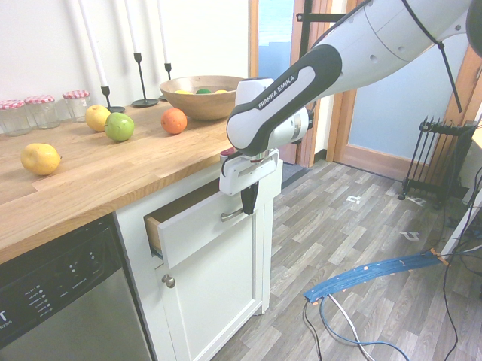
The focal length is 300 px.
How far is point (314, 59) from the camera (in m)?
0.43
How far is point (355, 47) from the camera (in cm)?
40.8
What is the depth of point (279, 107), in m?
0.48
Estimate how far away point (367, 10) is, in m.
0.40
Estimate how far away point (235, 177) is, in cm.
67.6
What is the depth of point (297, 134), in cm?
59.5
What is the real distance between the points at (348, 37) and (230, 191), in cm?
38.9
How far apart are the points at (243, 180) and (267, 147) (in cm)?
17.3
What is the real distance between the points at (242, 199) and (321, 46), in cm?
44.0
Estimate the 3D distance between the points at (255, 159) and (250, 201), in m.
0.13
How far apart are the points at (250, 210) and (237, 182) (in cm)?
12.8
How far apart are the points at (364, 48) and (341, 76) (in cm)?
4.5
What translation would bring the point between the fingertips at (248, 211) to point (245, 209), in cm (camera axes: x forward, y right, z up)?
-1.3, -0.6, 0.7
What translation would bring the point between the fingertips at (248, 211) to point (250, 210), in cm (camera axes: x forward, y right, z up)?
-1.5, 0.6, 0.4
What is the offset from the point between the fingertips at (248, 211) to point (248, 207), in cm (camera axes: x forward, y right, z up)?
-2.5, -0.1, 1.4
